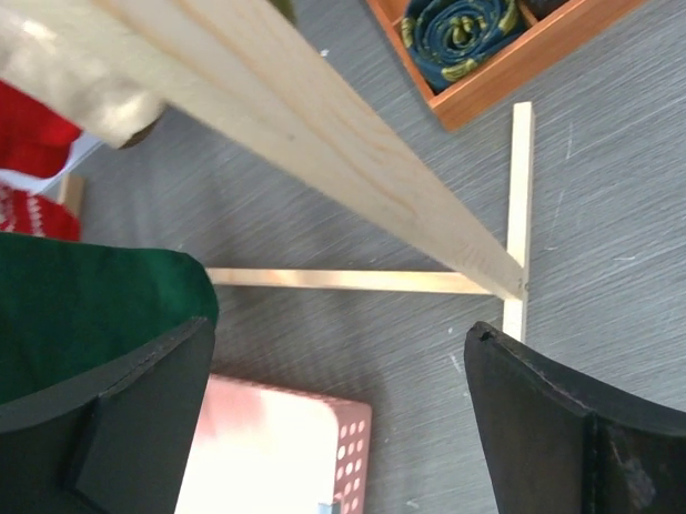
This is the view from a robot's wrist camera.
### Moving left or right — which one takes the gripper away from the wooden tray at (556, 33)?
left

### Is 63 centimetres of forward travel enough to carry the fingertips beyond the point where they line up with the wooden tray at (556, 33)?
yep

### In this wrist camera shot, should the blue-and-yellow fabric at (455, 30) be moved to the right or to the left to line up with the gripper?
left

